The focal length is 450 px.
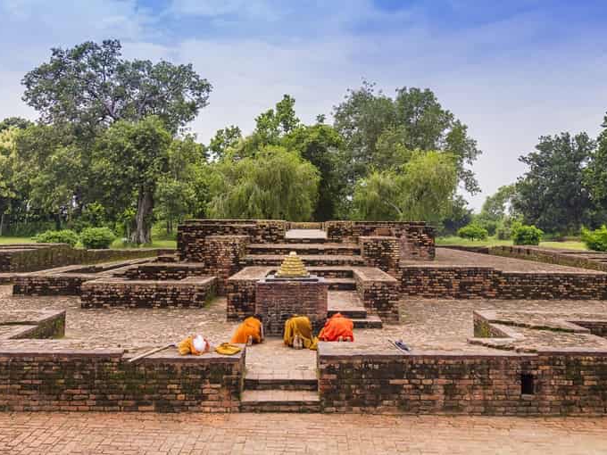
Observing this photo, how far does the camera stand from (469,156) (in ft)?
115

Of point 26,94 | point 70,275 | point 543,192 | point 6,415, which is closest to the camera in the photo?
point 6,415

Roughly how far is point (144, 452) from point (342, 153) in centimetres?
2912

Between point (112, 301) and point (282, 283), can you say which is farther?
point (112, 301)

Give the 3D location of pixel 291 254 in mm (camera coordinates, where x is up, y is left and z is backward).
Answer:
(-476, 209, -7802)

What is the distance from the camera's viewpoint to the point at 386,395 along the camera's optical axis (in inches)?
183

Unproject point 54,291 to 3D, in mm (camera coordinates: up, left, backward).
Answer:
(-1593, 6220, -11240)

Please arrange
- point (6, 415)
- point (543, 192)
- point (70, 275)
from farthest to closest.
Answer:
point (543, 192), point (70, 275), point (6, 415)

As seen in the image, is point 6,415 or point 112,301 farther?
point 112,301

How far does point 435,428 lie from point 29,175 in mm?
32915

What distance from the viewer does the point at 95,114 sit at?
28.3 metres

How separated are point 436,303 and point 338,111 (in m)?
27.5

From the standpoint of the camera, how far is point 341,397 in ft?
15.2

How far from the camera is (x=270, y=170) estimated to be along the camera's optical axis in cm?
2230

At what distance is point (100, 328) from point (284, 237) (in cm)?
652

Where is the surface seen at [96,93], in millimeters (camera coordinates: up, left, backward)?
(8565, 13167, -28683)

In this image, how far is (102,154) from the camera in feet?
84.1

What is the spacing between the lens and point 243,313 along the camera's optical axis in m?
8.22

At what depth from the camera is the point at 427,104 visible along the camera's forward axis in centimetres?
3455

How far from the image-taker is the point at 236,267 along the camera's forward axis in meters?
11.2

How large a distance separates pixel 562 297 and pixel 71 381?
1047cm

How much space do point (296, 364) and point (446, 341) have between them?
2554 millimetres

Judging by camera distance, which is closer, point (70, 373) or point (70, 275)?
point (70, 373)
